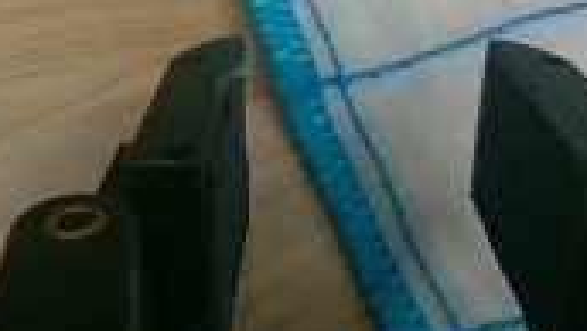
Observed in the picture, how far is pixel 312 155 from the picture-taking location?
0.398 feet

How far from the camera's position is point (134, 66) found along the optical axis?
12.4cm

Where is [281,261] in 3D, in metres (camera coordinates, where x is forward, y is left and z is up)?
(0.114, 0.002, -0.014)

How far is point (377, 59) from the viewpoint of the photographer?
0.430 feet

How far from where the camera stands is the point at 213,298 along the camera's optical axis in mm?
77

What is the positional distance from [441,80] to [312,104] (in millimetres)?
24

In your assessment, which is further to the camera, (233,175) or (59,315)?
(233,175)

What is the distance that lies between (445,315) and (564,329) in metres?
0.039

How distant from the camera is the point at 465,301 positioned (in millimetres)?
115

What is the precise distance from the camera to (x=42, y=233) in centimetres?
6.9

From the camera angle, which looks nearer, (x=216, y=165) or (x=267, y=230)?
(x=216, y=165)

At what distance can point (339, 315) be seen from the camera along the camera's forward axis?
0.112m

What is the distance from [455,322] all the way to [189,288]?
2.08 inches

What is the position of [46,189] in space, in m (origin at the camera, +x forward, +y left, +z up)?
(0.114, 0.038, -0.003)

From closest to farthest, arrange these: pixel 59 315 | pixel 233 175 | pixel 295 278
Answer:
pixel 59 315, pixel 233 175, pixel 295 278

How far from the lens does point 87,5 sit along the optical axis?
128 millimetres

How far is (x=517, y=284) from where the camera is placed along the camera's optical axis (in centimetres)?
8.6

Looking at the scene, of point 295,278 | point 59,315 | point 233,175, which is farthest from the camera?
point 295,278

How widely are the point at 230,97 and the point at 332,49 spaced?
4.6 centimetres

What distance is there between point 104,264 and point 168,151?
14 mm

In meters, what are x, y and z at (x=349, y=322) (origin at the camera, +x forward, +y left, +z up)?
(0.112, -0.008, -0.023)

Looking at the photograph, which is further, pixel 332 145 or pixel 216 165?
pixel 332 145

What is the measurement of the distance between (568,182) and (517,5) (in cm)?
7.6
